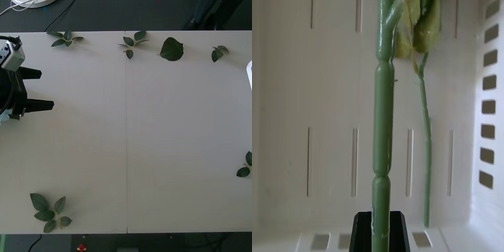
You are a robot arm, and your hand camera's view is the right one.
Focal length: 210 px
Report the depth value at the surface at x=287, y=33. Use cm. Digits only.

20.6

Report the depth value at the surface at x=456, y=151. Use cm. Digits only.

23.3

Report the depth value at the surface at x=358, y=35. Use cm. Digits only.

21.4

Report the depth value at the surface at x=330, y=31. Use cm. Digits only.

21.1

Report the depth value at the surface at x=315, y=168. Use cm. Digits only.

21.9

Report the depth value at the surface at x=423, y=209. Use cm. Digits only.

23.3

